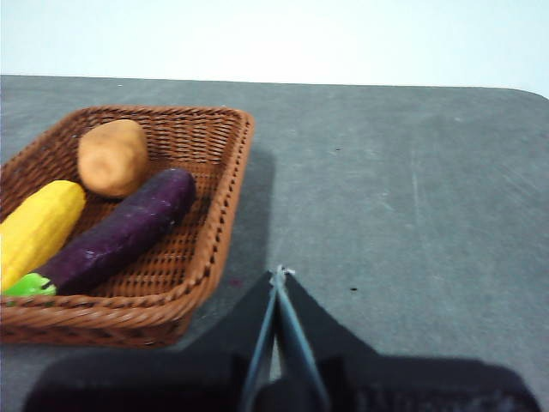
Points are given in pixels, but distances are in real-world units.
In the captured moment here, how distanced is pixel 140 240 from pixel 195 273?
0.084 meters

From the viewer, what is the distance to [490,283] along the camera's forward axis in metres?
0.298

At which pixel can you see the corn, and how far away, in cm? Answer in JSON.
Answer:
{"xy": [33, 232], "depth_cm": 26.0}

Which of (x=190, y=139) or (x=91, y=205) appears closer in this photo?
(x=91, y=205)

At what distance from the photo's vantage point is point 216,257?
0.222 metres

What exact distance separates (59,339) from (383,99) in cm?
58.0

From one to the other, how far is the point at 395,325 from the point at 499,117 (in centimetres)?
46.2

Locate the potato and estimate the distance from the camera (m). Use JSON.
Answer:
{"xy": [111, 155], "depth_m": 0.330}

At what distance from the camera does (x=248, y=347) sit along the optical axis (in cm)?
8.1

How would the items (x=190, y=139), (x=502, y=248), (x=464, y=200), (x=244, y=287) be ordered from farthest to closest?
(x=190, y=139)
(x=464, y=200)
(x=502, y=248)
(x=244, y=287)

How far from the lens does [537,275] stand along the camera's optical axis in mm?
306

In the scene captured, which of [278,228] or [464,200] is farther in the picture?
[464,200]

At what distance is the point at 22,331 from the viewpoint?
0.713 ft

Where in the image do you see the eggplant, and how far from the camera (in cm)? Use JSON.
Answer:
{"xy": [121, 230], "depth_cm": 26.9}

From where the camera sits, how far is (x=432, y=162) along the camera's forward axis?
1.523 feet

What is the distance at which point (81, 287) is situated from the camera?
0.809 ft

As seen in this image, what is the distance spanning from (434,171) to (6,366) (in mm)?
425

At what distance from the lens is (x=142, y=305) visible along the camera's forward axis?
7.65 inches

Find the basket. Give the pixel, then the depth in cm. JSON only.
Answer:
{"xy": [220, 214], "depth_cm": 25.8}

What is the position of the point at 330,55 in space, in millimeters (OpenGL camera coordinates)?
(87, 264, -686)

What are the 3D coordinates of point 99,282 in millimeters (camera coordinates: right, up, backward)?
(-121, -52, -259)
